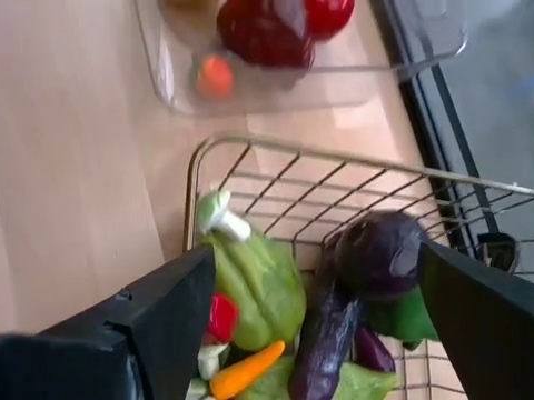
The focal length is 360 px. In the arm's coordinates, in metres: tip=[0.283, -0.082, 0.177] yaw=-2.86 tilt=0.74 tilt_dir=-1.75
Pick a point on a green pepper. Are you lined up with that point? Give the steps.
Green pepper: pixel (253, 282)
Where the gripper would land if lowered vertically: (199, 287)
Error right in the picture ≈ 0.022 m
Error up in the picture ≈ 0.001 m
Picture right, in the arm's axes = (cos(yaw), sin(yaw)) = (cos(-2.86), sin(-2.86)) = (-0.961, -0.278)
Picture up, in the arm's axes = (-sin(yaw), cos(yaw)) = (0.278, -0.961)
Move = error right · picture right + error up · picture up = 0.022 · (-0.961, -0.278) + 0.001 · (0.278, -0.961) = (-0.021, -0.007) m
Goal = tip + move = (0.283, -0.082) + (-0.021, -0.007) = (0.262, -0.089) m
Length of the move = √((-0.021)² + (-0.007)²) = 0.022 m
Lined up (within 0.02 m)? 0.022 ≥ 0.02, so no
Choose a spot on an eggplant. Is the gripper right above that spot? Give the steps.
Eggplant: pixel (376, 256)
Where the gripper would land if lowered vertically: (199, 287)
Error right in the picture ≈ 0.098 m
Error up in the picture ≈ 0.018 m
Picture right, in the arm's axes = (cos(yaw), sin(yaw)) = (cos(-2.86), sin(-2.86)) = (-0.961, -0.278)
Picture up, in the arm's axes = (-sin(yaw), cos(yaw)) = (0.278, -0.961)
Move = error right · picture right + error up · picture up = 0.098 · (-0.961, -0.278) + 0.018 · (0.278, -0.961) = (-0.089, -0.045) m
Goal = tip + move = (0.283, -0.082) + (-0.089, -0.045) = (0.194, -0.127) m
Length of the move = √((-0.089)² + (-0.045)²) = 0.100 m
Lined up (within 0.02 m)? 0.100 ≥ 0.02, so no
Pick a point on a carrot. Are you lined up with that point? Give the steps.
Carrot: pixel (247, 372)
Where the gripper would land if lowered vertically: (199, 287)
Error right in the picture ≈ 0.026 m
Error up in the picture ≈ -0.054 m
Picture right, in the arm's axes = (cos(yaw), sin(yaw)) = (cos(-2.86), sin(-2.86)) = (-0.961, -0.278)
Picture up, in the arm's axes = (-sin(yaw), cos(yaw)) = (0.278, -0.961)
Move = error right · picture right + error up · picture up = 0.026 · (-0.961, -0.278) + (-0.054) · (0.278, -0.961) = (-0.040, 0.045) m
Goal = tip + move = (0.283, -0.082) + (-0.040, 0.045) = (0.243, -0.037) m
Length of the move = √((-0.040)² + 0.045²) = 0.060 m
Lined up (within 0.02 m)? 0.060 ≥ 0.02, so no
